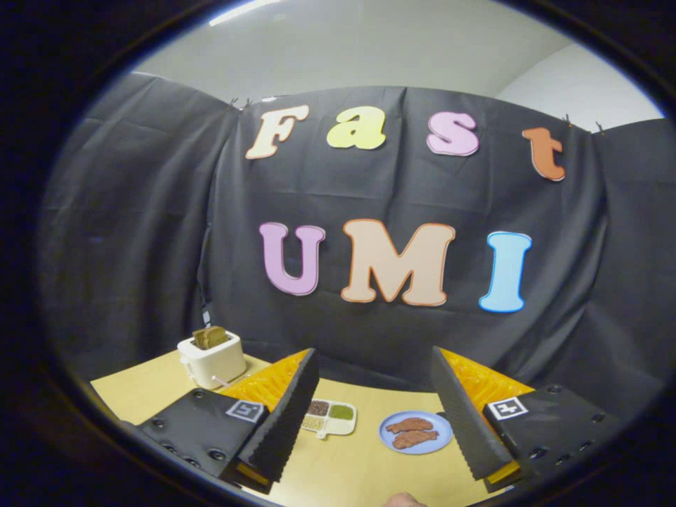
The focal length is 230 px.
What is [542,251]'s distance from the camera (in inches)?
21.28

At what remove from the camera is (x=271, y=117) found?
88.6 centimetres

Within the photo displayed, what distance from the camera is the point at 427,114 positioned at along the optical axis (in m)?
0.655

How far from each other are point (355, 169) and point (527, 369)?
1048 millimetres

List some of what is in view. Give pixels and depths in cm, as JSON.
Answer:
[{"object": "sectioned tray", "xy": [329, 418], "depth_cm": 45.5}, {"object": "toaster", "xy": [211, 359], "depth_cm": 55.0}, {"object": "blue plate", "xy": [416, 432], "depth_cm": 38.6}]

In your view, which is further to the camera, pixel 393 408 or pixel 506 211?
pixel 506 211

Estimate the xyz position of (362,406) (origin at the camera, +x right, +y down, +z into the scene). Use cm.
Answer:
(4.7, 50.2, 52.3)

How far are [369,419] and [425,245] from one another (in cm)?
61.5

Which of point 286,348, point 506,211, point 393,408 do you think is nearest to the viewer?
point 393,408

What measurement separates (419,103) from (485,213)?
1.791 ft

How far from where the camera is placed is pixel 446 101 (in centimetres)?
63.0

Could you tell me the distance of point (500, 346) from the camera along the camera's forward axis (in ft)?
1.896

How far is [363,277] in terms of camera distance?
73.9 cm

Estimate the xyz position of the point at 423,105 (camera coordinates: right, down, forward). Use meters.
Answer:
(0.285, -0.655, 0.658)

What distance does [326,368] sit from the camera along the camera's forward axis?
32.08 inches

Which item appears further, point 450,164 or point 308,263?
point 308,263

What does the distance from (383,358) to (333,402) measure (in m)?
0.281

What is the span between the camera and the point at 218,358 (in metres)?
0.577
